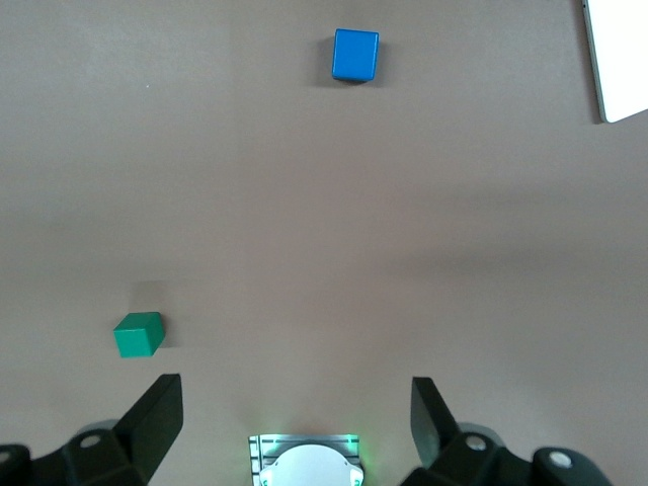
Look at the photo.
- the green cube depth (centimeters): 56.2
- width of the green cube in scene (centimeters): 7.1
- the blue block @ 356,46 span across (centimeters): 5.0
